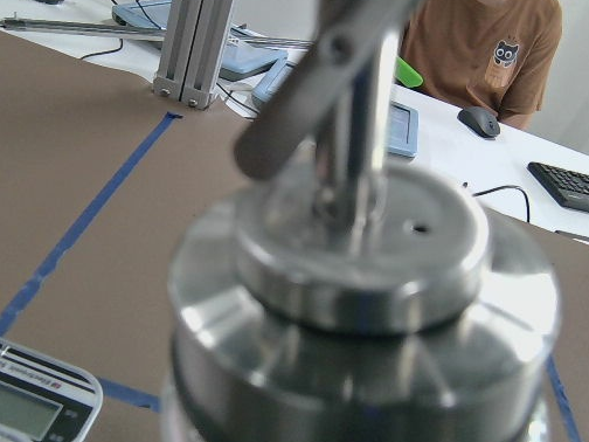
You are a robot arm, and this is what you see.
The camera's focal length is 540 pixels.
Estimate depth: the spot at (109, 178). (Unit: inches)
18.2
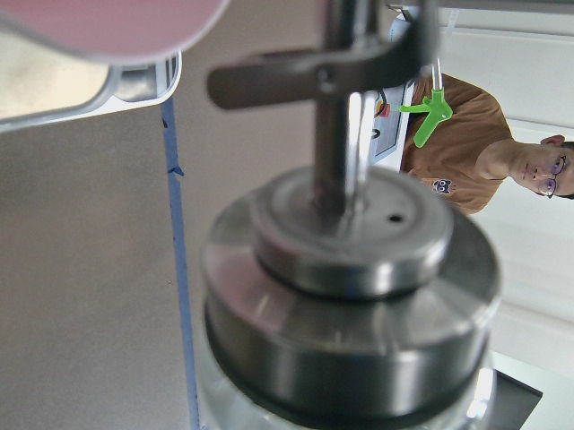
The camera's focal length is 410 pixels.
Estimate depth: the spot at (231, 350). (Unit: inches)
5.4
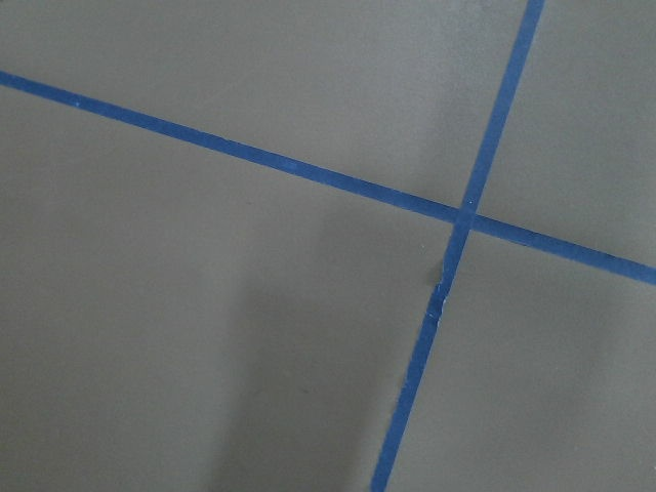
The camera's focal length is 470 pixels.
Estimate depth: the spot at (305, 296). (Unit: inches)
12.4
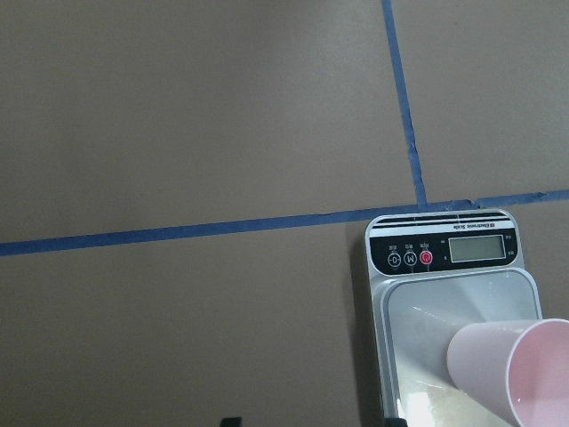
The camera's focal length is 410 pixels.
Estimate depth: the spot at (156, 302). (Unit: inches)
13.2
